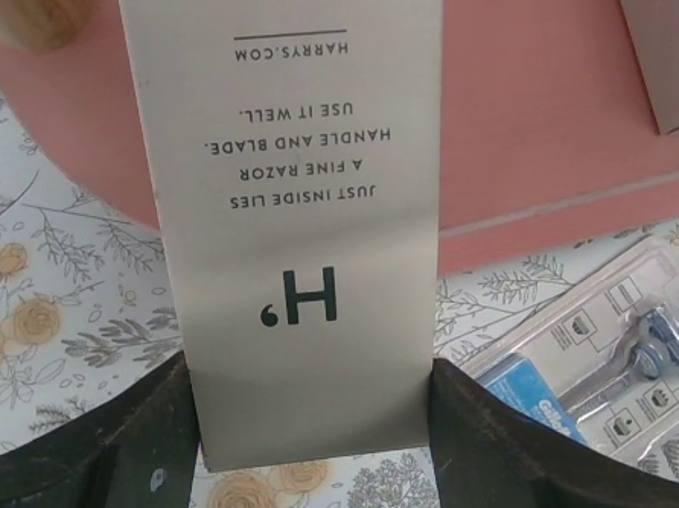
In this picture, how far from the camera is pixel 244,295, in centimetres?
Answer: Somewhere near 12 cm.
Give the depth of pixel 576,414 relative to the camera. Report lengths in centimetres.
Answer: It's roughly 34 cm from the lens.
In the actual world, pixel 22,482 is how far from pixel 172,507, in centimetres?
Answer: I'd say 5 cm.
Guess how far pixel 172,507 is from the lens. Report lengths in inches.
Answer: Somewhere near 4 in.
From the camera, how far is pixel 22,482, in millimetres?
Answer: It's about 68 mm away.
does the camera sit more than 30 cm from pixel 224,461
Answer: no
